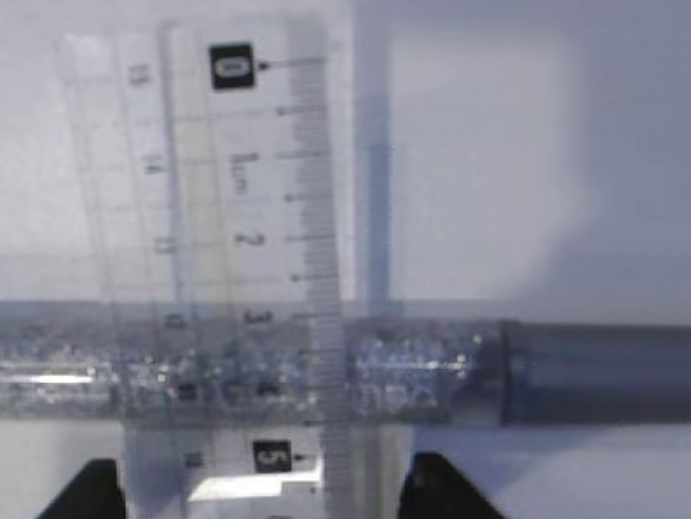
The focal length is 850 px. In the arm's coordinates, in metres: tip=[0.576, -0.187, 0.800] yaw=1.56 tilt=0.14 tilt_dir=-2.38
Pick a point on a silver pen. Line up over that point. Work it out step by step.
Silver pen: pixel (281, 369)
Where the gripper would land: (259, 476)
Error right in the picture ~ 0.003 m
Error up in the picture ~ 0.017 m
Picture right, in the arm's axes = (cos(yaw), sin(yaw)) = (cos(1.56), sin(1.56)) = (0.011, 1.000)
Picture up, in the arm's axes = (-sin(yaw), cos(yaw)) = (-1.000, 0.011)
Move = error right * picture right + error up * picture up = 0.003 * (0.011, 1.000) + 0.017 * (-1.000, 0.011) = (-0.017, 0.003) m
Target = tip + move = (0.576, -0.187) + (-0.017, 0.003) = (0.559, -0.184) m
Length of the move = sqrt((-0.017)**2 + 0.003**2) = 0.017 m
Lined up before the move (within 0.02 m)? 0.017 < 0.02, so yes
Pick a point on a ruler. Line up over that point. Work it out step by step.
Ruler: pixel (255, 245)
Where the gripper would land: (259, 476)
Error right in the picture ~ -0.001 m
Error up in the picture ~ 0.033 m
Picture right, in the arm's axes = (cos(yaw), sin(yaw)) = (cos(1.56), sin(1.56)) = (0.011, 1.000)
Picture up, in the arm's axes = (-sin(yaw), cos(yaw)) = (-1.000, 0.011)
Move = error right * picture right + error up * picture up = -0.001 * (0.011, 1.000) + 0.033 * (-1.000, 0.011) = (-0.033, -0.001) m
Target = tip + move = (0.576, -0.187) + (-0.033, -0.001) = (0.543, -0.188) m
Length of the move = sqrt((-0.033)**2 + (-0.001)**2) = 0.033 m
Lined up before the move (within 0.02 m)? 0.033 >= 0.02, so no
